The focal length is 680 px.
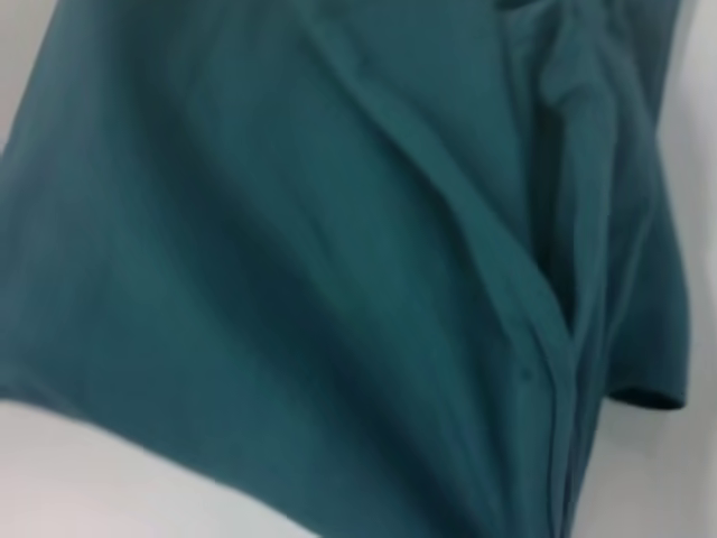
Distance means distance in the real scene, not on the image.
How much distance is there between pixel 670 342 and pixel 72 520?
0.228 meters

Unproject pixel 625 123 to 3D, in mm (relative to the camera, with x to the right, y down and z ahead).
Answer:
(92, -53, 242)

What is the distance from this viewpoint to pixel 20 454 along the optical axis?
27.5cm

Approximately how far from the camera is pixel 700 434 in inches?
8.62

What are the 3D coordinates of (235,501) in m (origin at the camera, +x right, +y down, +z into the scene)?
(-0.047, 0.084, 0.250)

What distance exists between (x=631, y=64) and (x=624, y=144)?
0.108 ft

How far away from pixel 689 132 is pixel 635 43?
0.133 feet

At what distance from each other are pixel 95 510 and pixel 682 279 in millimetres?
229

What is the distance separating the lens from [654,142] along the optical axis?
0.792ft

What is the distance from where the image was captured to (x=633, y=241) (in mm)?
234

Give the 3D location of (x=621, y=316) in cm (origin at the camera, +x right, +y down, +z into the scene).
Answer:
(8.7, 1.5, 23.0)

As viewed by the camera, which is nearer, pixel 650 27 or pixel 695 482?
pixel 695 482

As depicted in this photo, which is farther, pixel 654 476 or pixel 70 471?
pixel 70 471

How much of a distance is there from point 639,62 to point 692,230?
0.067m

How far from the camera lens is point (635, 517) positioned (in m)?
0.217

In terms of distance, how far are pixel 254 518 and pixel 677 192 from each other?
18.9 cm

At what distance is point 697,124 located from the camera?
244 mm

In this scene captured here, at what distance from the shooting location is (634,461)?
0.221 meters

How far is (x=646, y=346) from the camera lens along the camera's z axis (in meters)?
0.228

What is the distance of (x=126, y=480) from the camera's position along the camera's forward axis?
262 millimetres
